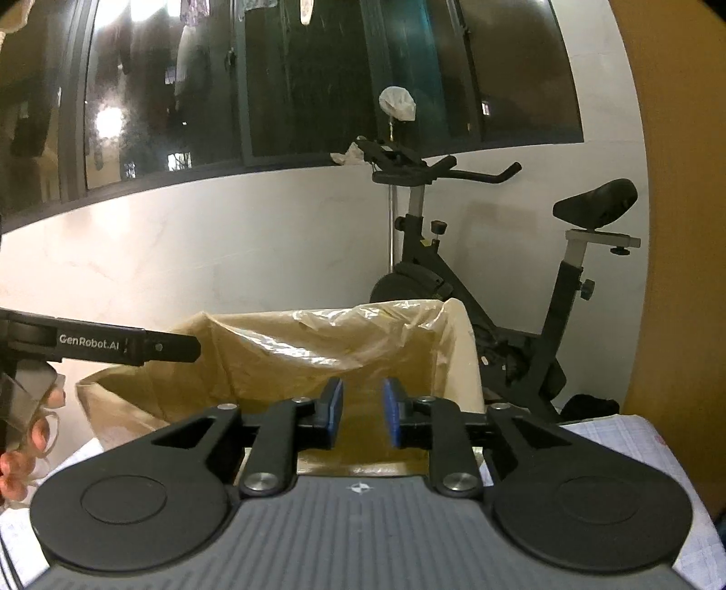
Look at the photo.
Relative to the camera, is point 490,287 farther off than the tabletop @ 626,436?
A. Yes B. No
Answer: A
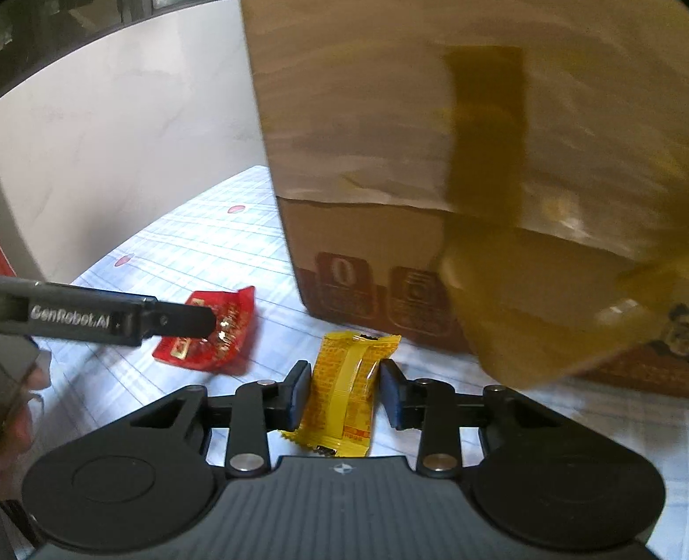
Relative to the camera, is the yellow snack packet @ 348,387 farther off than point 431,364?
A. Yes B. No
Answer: B
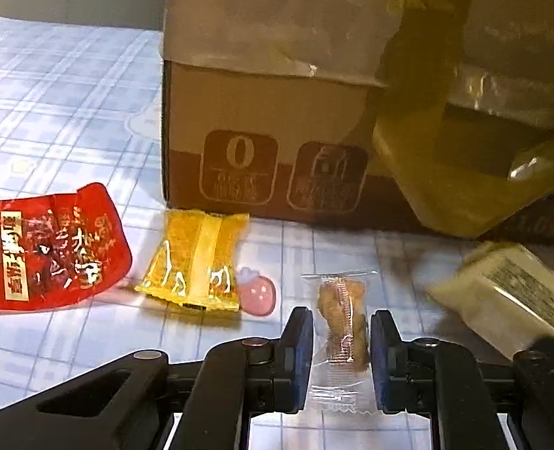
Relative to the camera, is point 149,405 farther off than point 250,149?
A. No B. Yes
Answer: A
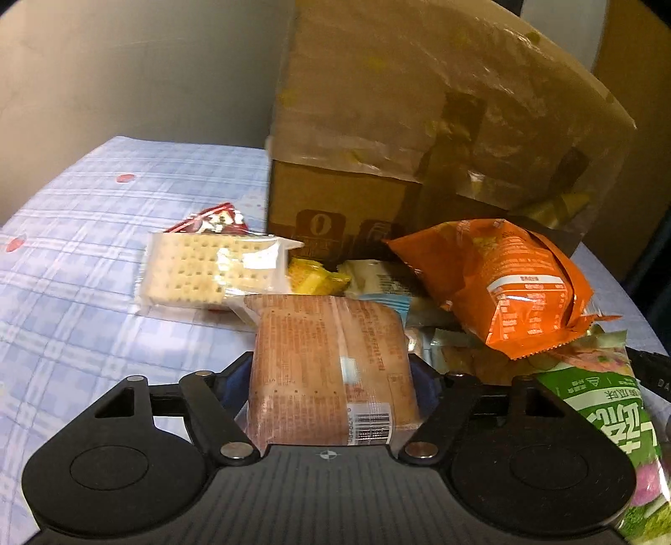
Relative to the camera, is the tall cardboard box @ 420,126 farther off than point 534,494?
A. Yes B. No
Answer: A
